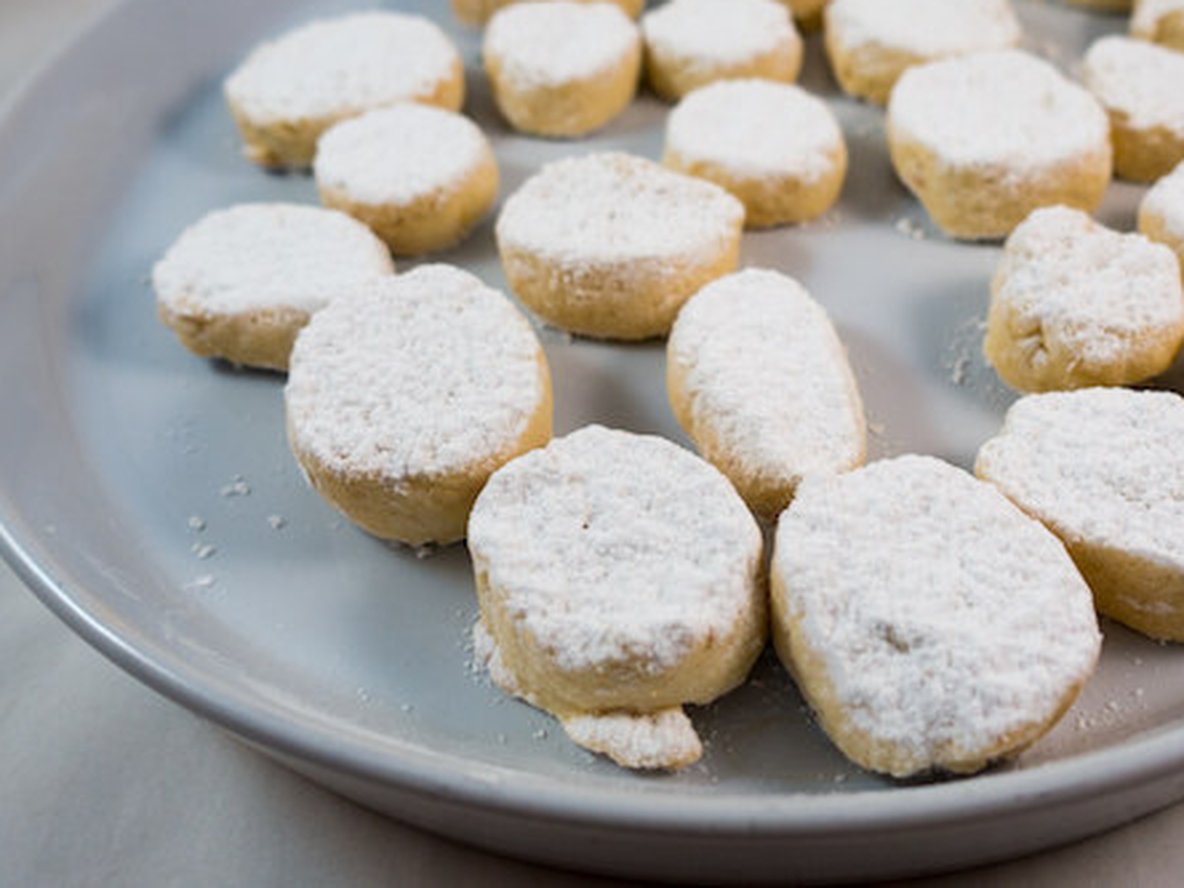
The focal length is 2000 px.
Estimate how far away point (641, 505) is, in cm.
25.8
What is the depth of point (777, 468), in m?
0.271
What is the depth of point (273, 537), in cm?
28.1
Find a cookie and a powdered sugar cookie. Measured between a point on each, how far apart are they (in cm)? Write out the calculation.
Cookie: pixel (926, 617), depth ≈ 24.4 cm
Powdered sugar cookie: pixel (620, 590), depth ≈ 24.7 cm
Gap across the image ≈ 3.8 cm
Depth gap = 24.7 − 24.4 = 0.3 cm
Distance = √(gap across the image² + depth gap²) = √(3.8² + 0.3²) = 3.8 cm
